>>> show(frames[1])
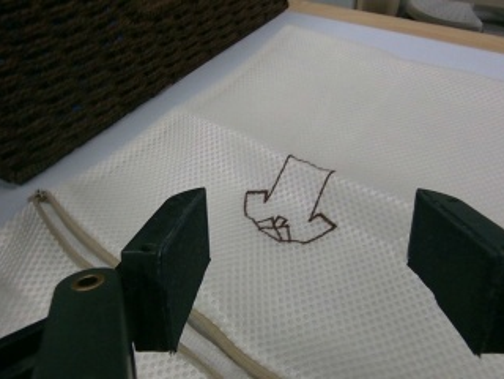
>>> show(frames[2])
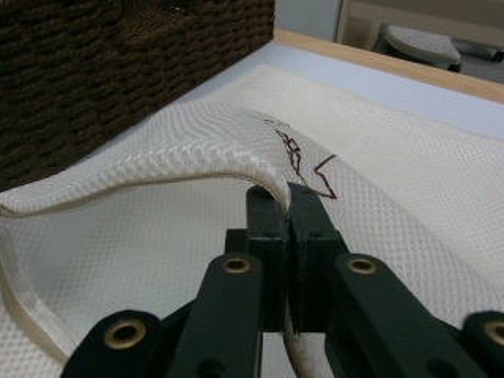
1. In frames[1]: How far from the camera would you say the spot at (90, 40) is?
258mm.
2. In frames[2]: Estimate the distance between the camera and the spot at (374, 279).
65mm.
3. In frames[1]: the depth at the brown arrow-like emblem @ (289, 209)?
213mm.
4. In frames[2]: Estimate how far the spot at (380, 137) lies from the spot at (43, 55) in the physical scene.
261mm.
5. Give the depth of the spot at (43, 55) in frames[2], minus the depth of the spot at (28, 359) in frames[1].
159mm.
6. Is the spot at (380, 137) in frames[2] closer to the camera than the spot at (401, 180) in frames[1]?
No.
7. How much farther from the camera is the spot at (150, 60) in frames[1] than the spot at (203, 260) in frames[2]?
97mm.
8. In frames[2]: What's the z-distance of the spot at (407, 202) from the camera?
240mm.
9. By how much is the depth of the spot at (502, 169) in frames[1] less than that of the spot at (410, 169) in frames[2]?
49mm.
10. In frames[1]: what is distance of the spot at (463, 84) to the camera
280mm.
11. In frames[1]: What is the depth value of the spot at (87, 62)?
262mm.
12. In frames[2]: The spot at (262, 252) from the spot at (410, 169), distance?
225mm.
